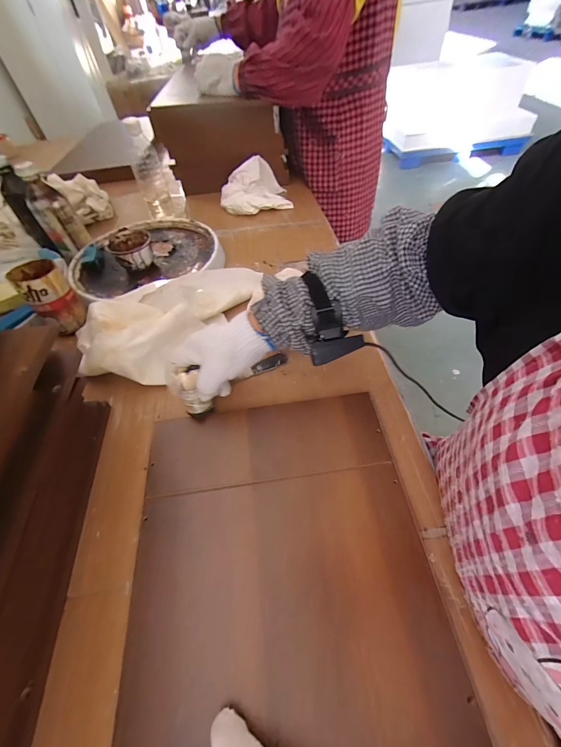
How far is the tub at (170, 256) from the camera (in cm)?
62.0
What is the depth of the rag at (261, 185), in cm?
80.4
